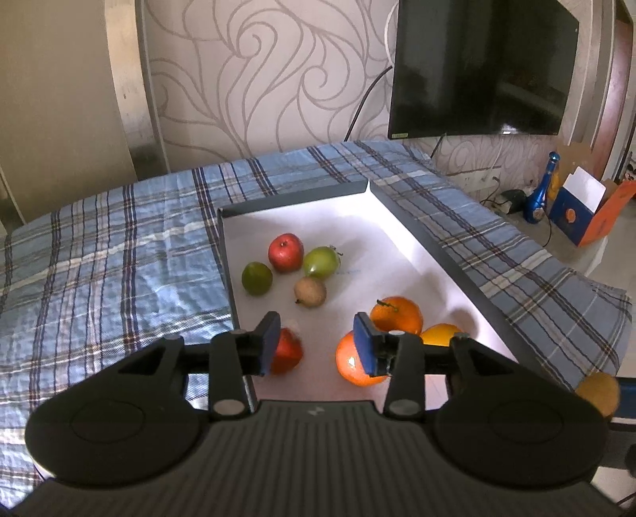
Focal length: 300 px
* **the red fruit at (286, 253) width:** 31 mm
* **the tray camera distance:** 290 mm
* **the red fruit at (286, 253) depth (from camera):** 256 mm
